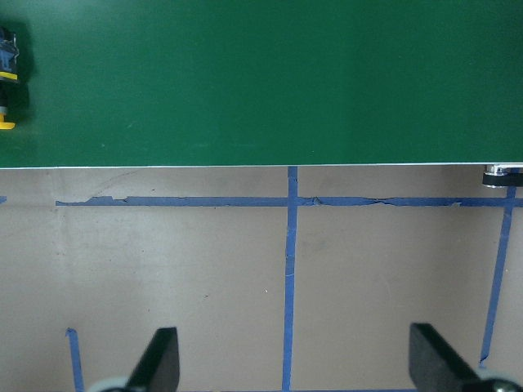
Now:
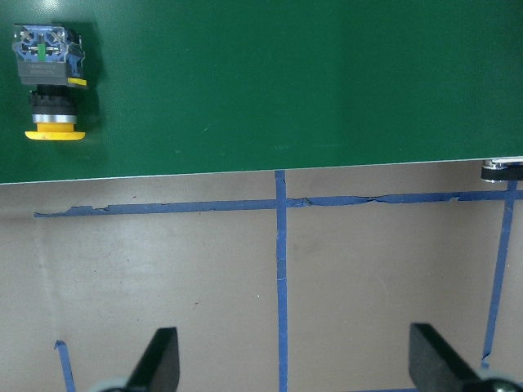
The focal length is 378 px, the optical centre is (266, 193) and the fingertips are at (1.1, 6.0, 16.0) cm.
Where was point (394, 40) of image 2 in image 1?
[401, 45]
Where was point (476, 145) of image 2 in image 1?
[478, 150]
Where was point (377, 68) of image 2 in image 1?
[385, 71]
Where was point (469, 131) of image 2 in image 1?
[471, 135]
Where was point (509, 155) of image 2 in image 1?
[508, 161]
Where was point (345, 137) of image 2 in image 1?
[353, 136]
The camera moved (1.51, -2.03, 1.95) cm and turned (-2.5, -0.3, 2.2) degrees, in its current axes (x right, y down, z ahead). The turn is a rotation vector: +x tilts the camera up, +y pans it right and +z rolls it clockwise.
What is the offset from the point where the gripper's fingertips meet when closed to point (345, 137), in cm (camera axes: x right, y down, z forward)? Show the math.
In image 1: (353, 136)
Lens distortion: small
With the camera's turn undone = (353, 136) rotated by (2.5, 0.3, -2.2) degrees = (353, 116)
Parallax in y = 116 − 137 = -21 px
Pixels from centre = 116 − 193 = -77 px
Depth = (focal length × move down − pixels from centre × move ahead) ÷ parallax = (378 × (-2.03) − (-77) × 1.95) ÷ (-21) = (-767.34 − (-150.15)) ÷ (-21) = -617.19 ÷ (-21) = 29.4 cm
Right of the camera = (x − centre x) × depth ÷ focal length = (345 − 266) × 29.4 ÷ 378 = 6.1 cm
Down from the camera = (y − centre y) × depth ÷ focal length = (137 − 193) × 29.4 ÷ 378 = -4.4 cm
From the fingertips = (right, down, depth) − fingertips = (6.1, -4.4, 29.4) − (1.1, 6.0, 16.0) = (5.0, -10.4, 13.4) cm
Would the fingertips close on that exact spot? no
